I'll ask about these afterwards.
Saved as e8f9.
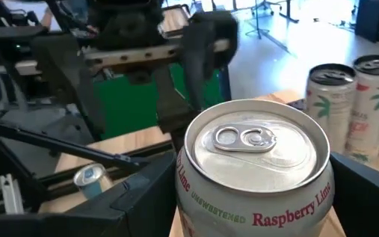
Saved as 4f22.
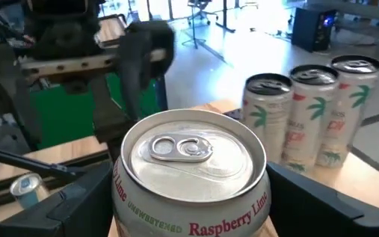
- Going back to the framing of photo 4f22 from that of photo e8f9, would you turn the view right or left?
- Right
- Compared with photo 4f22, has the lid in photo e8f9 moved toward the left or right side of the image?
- Right
